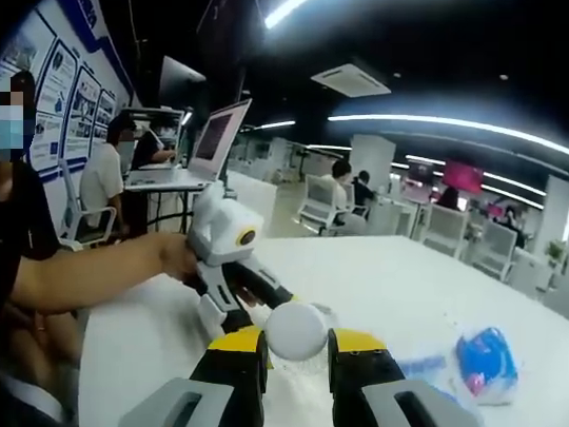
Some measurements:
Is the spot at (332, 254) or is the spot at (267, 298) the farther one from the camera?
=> spot at (332, 254)
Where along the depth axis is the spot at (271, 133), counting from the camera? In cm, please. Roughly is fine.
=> 494
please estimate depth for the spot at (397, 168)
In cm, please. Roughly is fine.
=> 464
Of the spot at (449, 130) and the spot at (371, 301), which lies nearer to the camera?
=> spot at (371, 301)
